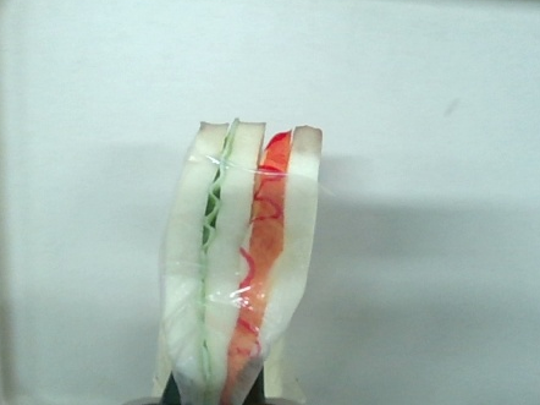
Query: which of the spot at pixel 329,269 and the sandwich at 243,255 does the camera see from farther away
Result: The spot at pixel 329,269.
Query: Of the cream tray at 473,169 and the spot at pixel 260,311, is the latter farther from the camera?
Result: No.
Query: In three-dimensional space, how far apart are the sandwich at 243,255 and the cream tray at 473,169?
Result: ~0.173 m.
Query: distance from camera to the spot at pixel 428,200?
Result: ~0.254 m.
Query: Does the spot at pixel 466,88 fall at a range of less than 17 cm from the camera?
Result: No.
